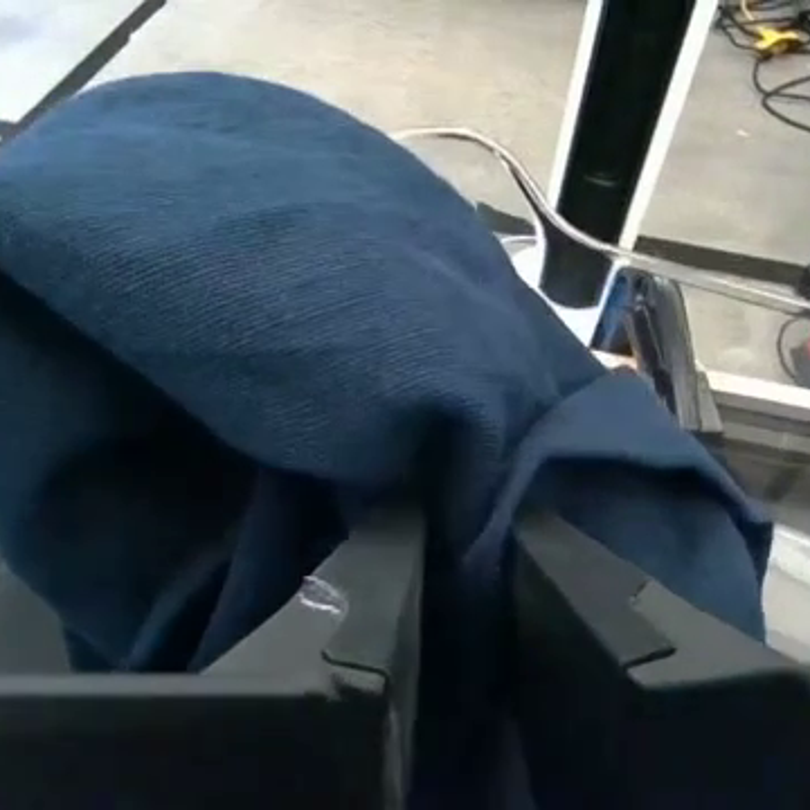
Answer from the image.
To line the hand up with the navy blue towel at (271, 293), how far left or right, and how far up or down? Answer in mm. 26 left / 36 up
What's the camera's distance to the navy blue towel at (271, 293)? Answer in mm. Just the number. 91
